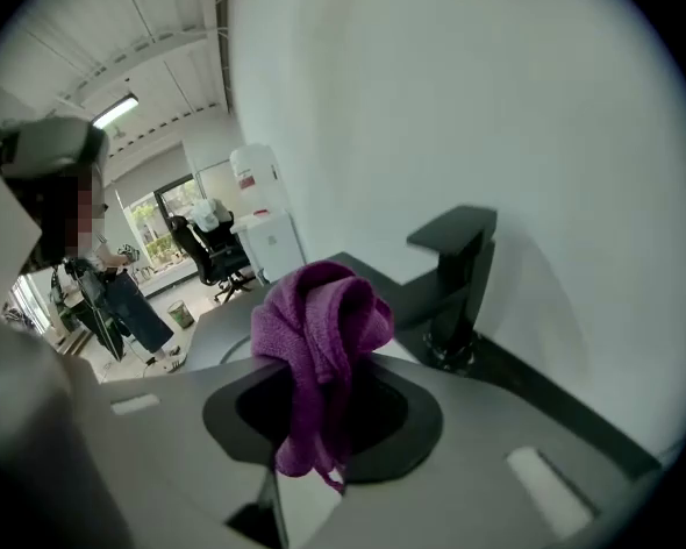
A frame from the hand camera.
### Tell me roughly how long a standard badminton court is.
A standard badminton court is about 13.4 metres long.

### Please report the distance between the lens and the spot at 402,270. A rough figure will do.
362 millimetres

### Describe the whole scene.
A crumpled purple cloth sits in front of the camera among grey and black parts, beside a plain pale wall. Behind it is a bright room with a person, a black office chair, a white appliance and a window. A lit strip light hangs from the ceiling.

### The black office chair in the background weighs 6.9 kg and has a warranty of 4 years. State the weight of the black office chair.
6.9 kg

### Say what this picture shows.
The picture shows a purple cloth close to the camera on a grey and black device, with a bright room and a person in the background.

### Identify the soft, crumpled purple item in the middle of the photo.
It is a purple cloth that looks like a small towel.

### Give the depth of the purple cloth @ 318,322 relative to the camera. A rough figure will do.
75 millimetres

